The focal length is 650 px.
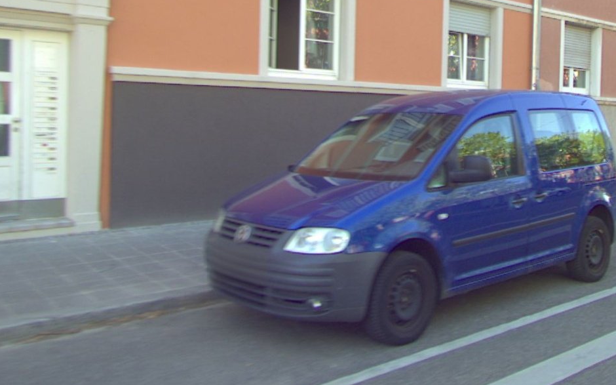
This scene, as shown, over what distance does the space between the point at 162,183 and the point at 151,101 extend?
0.97 meters

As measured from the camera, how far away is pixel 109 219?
7.81m

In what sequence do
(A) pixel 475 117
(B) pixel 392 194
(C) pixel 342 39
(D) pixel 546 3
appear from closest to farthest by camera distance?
1. (B) pixel 392 194
2. (A) pixel 475 117
3. (C) pixel 342 39
4. (D) pixel 546 3

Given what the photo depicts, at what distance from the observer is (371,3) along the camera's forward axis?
9875mm

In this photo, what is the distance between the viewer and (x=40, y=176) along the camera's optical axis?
7.50 m

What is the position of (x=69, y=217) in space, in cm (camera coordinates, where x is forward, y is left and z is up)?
(756, 267, -25)

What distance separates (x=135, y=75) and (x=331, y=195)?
4.03 meters

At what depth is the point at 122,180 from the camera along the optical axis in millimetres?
7792

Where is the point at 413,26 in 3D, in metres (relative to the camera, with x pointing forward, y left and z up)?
(10.49, -1.76, 2.65)

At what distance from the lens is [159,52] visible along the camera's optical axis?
312 inches

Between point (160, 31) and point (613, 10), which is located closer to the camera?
point (160, 31)

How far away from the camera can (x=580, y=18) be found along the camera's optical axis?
44.4ft

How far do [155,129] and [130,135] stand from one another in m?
0.31

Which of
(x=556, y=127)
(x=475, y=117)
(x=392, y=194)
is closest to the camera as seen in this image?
(x=392, y=194)

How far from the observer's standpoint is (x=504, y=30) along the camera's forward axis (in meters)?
11.9

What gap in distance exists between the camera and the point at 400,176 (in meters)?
4.69

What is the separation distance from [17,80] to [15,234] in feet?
5.23

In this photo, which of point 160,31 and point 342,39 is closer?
point 160,31

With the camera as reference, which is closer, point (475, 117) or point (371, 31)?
point (475, 117)

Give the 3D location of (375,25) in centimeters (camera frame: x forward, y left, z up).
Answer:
(998, -106, 253)

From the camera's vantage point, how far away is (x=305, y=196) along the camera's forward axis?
183 inches

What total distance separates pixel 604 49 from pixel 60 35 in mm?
11835

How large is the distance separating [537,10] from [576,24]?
1.91m
